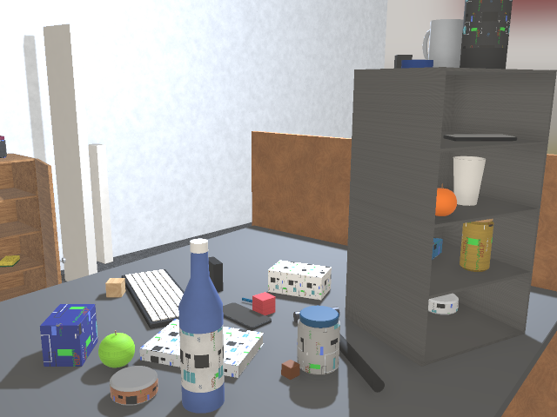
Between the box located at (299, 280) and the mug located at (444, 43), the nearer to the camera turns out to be the mug.
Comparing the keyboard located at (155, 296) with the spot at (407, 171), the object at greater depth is the keyboard located at (155, 296).
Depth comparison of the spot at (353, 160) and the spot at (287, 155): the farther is the spot at (287, 155).
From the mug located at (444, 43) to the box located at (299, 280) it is 0.69 m.
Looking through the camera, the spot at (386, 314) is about 1.18 m away.
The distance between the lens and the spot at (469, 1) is 1.05 m.
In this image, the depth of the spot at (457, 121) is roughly 1.35 m.
